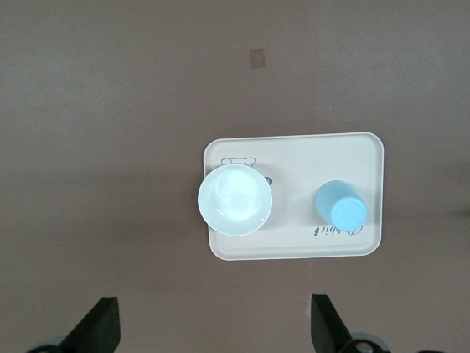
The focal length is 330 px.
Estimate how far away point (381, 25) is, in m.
0.514
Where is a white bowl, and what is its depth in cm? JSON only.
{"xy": [235, 194], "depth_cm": 55.6}
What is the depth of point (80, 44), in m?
0.536
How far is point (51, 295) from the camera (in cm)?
62.2
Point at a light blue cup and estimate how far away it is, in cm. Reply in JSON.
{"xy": [339, 205], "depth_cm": 46.7}
